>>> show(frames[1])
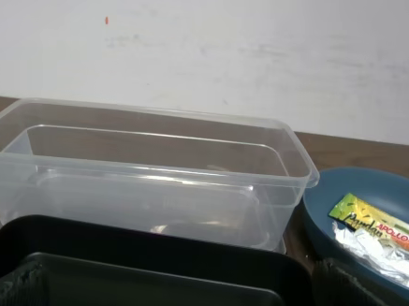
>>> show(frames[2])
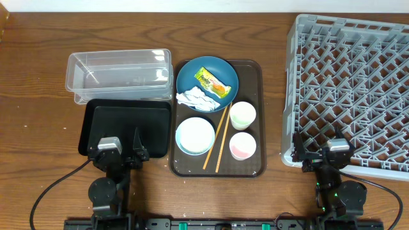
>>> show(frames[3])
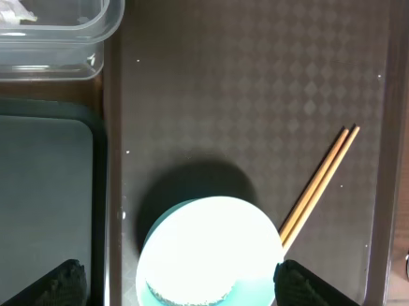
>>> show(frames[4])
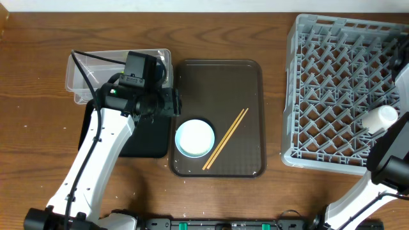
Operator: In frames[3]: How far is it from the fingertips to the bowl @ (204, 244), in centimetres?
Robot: 18.1
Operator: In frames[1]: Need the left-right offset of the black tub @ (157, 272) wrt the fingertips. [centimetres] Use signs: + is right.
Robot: -2.0
